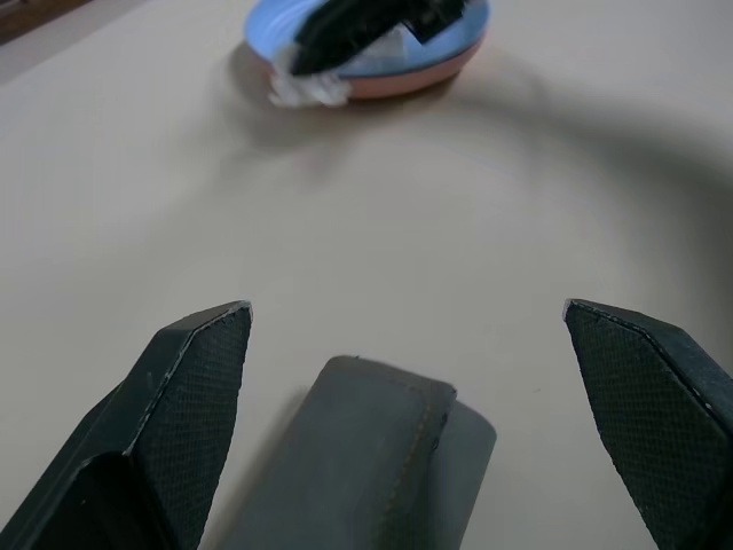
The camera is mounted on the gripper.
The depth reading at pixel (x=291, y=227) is 23.8 cm.
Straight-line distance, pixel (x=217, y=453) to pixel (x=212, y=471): 0.3 cm.
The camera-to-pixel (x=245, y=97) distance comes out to 32.6 cm.
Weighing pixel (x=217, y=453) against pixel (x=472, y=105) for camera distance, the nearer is pixel (x=217, y=453).
